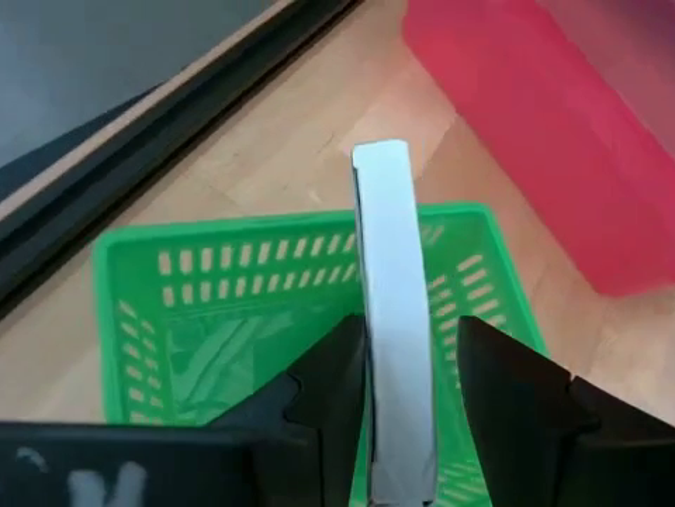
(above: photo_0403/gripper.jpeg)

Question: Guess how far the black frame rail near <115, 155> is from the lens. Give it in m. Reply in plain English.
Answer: From the lens, the black frame rail near <115, 155> is about 0.200 m away.

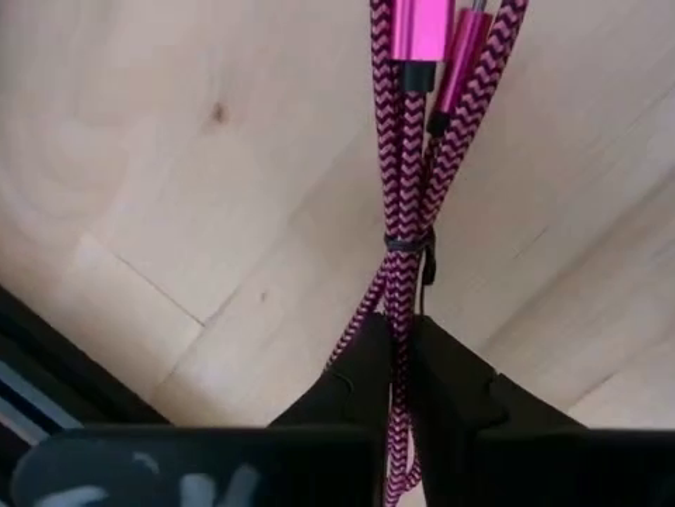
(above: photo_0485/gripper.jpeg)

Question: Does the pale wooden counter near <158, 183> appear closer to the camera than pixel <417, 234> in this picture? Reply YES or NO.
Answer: NO

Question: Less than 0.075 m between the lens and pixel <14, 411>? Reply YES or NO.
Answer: NO

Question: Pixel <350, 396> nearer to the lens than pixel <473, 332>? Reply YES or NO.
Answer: YES

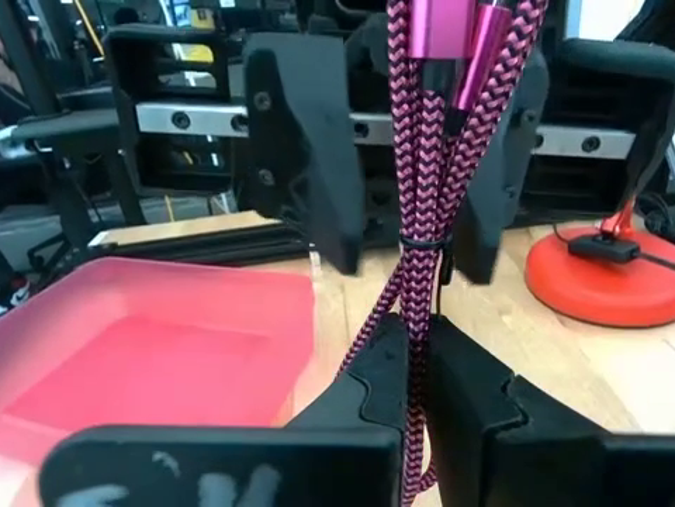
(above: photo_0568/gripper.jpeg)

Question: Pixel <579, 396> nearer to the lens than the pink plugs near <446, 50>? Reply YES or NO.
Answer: NO

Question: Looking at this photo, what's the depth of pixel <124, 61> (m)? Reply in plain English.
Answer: Pixel <124, 61> appears at a camera distance of 0.148 m.

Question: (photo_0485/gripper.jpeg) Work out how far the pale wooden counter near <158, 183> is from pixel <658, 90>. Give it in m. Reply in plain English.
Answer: The pale wooden counter near <158, 183> and pixel <658, 90> are 0.117 m apart.

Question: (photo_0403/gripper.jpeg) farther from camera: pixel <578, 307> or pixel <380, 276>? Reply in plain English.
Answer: Measured from the camera, the farther of pixel <578, 307> and pixel <380, 276> is pixel <578, 307>.

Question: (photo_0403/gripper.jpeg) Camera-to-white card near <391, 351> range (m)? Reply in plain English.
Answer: The white card near <391, 351> appears at a camera distance of 0.092 m.

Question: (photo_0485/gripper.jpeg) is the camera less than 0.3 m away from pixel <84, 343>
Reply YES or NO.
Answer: YES

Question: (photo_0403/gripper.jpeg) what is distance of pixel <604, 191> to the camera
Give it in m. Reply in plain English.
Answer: Pixel <604, 191> is at a depth of 0.239 m.

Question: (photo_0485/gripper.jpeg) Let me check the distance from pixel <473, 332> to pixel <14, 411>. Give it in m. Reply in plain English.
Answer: As the crow flies, pixel <473, 332> to pixel <14, 411> is 0.133 m.

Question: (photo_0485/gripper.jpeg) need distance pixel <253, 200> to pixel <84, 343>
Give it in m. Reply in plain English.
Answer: Pixel <253, 200> and pixel <84, 343> are 0.075 m apart.

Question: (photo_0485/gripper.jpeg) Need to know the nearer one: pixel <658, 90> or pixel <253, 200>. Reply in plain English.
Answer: In the depth comparison of pixel <658, 90> and pixel <253, 200>, the closer one is pixel <658, 90>.

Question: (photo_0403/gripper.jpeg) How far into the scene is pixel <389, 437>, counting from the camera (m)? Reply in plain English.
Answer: The range from the camera to pixel <389, 437> is 0.087 m.

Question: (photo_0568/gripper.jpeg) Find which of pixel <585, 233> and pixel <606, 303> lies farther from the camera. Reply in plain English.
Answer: Of the two, pixel <585, 233> and pixel <606, 303>, the farther is pixel <585, 233>.

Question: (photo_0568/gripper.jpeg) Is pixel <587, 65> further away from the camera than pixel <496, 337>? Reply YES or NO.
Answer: NO

